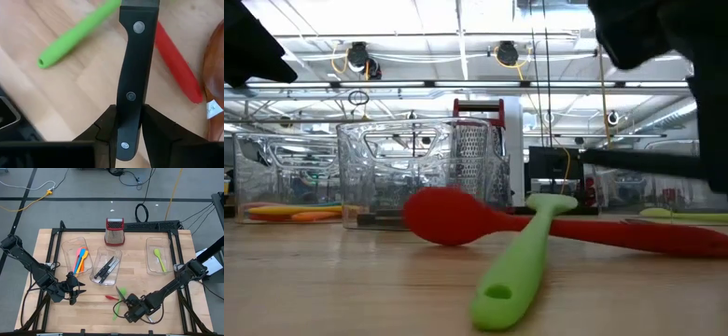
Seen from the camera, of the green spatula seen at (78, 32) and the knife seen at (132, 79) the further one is the green spatula.
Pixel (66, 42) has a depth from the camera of 15.5 centimetres.
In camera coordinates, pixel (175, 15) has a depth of 12.7 centimetres.
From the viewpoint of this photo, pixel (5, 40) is 19.1 centimetres away.
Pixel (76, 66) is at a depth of 16.5 centimetres.
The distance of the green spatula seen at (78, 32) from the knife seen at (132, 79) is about 8.7 centimetres.
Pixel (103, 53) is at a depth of 15.4 centimetres.
